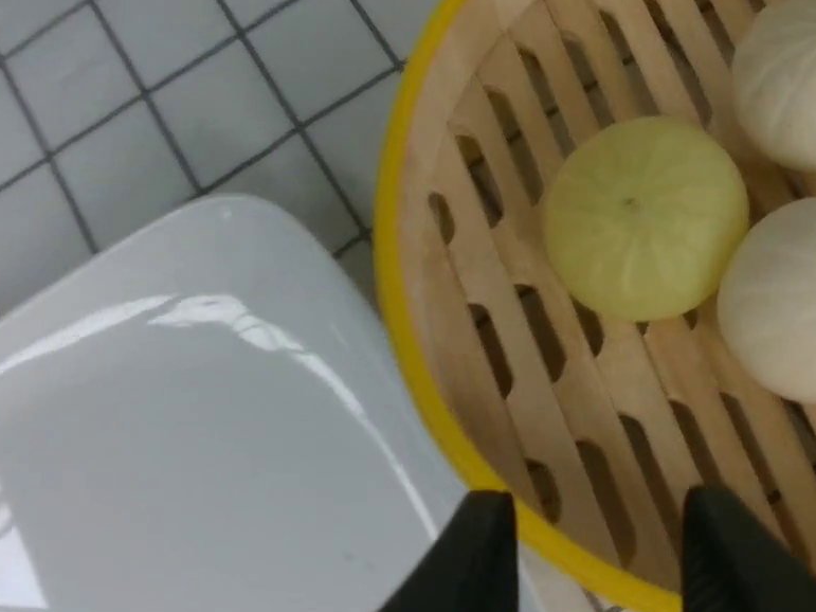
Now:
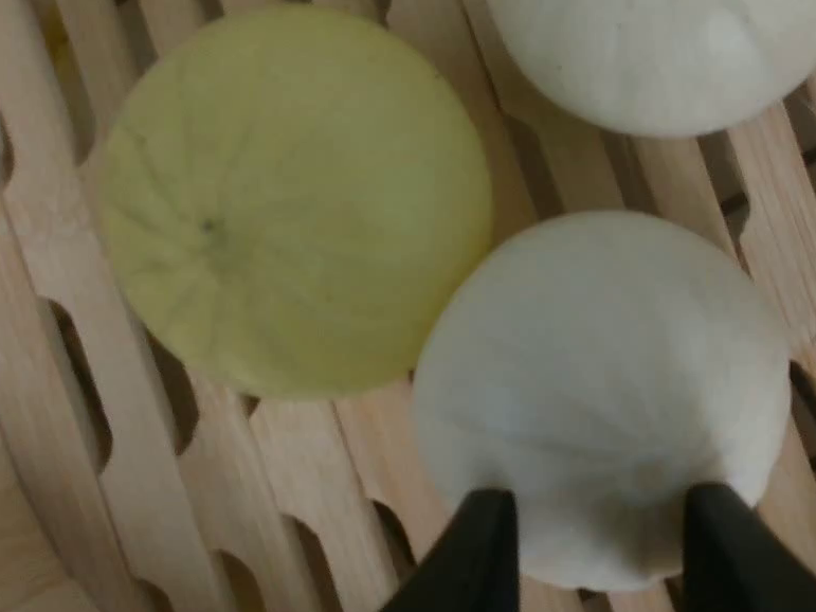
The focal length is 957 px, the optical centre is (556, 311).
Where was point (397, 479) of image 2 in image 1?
[687, 385]
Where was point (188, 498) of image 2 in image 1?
[561, 407]
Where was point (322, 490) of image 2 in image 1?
[642, 396]
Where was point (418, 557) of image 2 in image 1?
[704, 433]
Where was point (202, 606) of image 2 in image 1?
[573, 471]
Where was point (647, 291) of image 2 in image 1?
out of view
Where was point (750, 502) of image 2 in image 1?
out of view
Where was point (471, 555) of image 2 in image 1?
on the gripper
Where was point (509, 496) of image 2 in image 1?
on the gripper
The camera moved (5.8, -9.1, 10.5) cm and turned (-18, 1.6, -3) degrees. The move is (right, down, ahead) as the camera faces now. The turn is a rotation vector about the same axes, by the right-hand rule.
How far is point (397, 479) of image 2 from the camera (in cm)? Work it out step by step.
Match in image 1: (687, 385)
Lens distortion: small
Corrected for the turn = (687, 385) rotated by (18, -1.6, 3) degrees = (666, 87)
Disparity in y = 87 - 479 = -392 px
Pixels from centre = 87 - 311 = -224 px
Depth = (focal length × move down - pixels from centre × move ahead) / disparity = (957 × (-9.1) - (-224) × 10.5) / (-392) = (-8708.7 - (-2352)) / (-392) = -6356.7 / (-392) = 16.2 cm
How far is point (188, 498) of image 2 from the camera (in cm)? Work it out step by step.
Match in image 1: (561, 407)
Lens distortion: small
Corrected for the turn = (561, 407) rotated by (18, -1.6, 3) degrees = (537, 102)
Disparity in y = 102 - 498 = -396 px
Pixels from centre = 102 - 311 = -209 px
Depth = (focal length × move down - pixels from centre × move ahead) / disparity = (957 × (-9.1) - (-209) × 10.5) / (-396) = (-8708.7 - (-2194.5)) / (-396) = -6514.2 / (-396) = 16.4 cm
